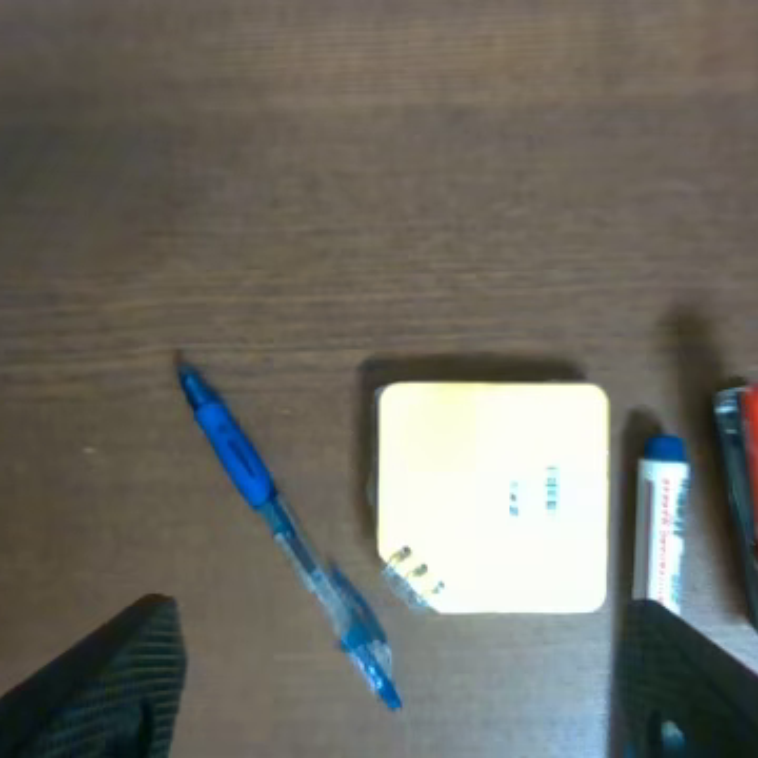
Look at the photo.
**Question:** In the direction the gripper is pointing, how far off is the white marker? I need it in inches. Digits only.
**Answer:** 4.9

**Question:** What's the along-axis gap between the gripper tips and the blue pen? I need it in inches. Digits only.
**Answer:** 5.2

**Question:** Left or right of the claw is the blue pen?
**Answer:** left

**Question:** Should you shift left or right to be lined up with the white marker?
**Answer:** right

